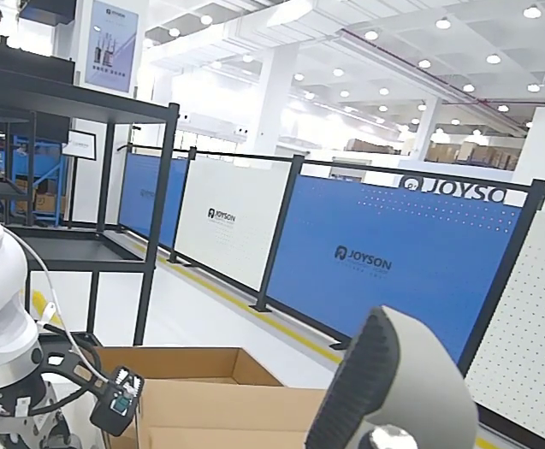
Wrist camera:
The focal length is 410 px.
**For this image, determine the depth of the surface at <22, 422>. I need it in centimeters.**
Around 31.6 centimetres.

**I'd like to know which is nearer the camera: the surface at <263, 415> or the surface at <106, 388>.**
The surface at <106, 388>.

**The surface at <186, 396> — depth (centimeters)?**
Around 42.4 centimetres.

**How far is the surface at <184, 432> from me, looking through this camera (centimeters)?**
Around 38.3 centimetres.

